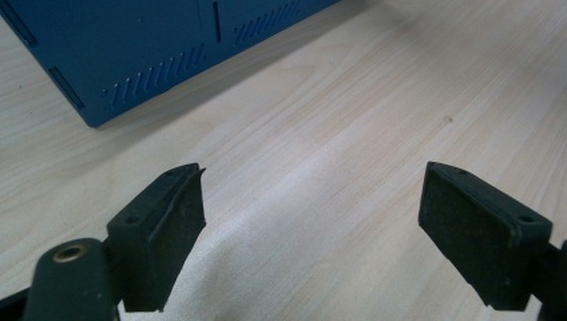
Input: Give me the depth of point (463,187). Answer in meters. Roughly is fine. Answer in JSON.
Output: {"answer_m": 0.08}
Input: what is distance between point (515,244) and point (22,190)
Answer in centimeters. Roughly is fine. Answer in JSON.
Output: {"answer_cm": 18}
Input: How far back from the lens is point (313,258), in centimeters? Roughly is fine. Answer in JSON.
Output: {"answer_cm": 13}
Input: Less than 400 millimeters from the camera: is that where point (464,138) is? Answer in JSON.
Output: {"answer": true}
